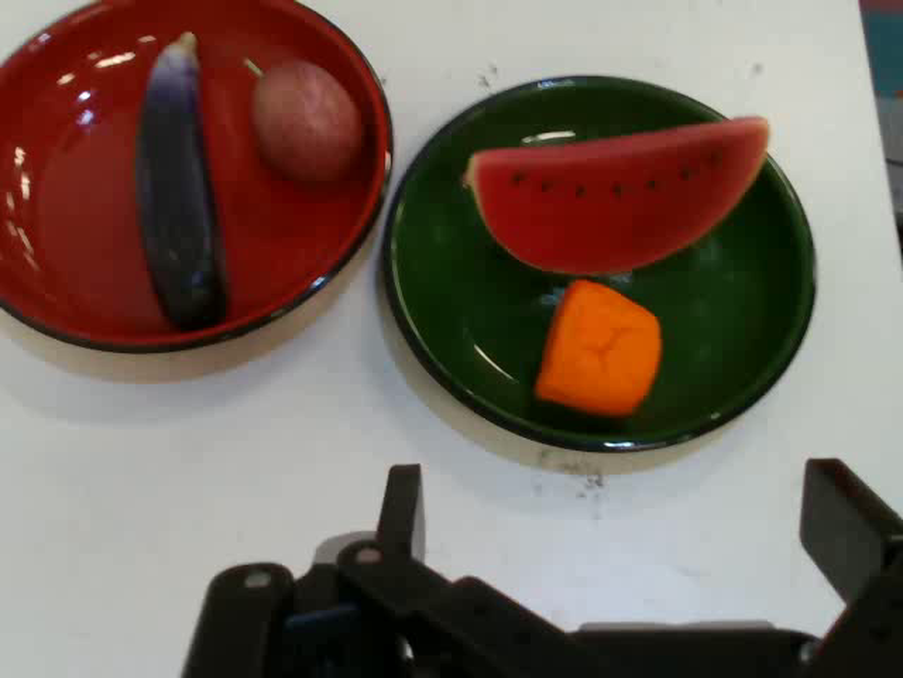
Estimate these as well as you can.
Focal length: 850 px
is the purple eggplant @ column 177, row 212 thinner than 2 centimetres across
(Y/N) N
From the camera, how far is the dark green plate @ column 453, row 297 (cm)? 46.0 centimetres
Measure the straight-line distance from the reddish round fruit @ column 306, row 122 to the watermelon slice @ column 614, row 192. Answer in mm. 165 millimetres
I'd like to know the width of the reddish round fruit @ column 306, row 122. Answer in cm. 6.0 centimetres
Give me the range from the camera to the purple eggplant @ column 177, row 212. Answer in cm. 44.4 centimetres
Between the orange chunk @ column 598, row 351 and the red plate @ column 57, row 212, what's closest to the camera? the orange chunk
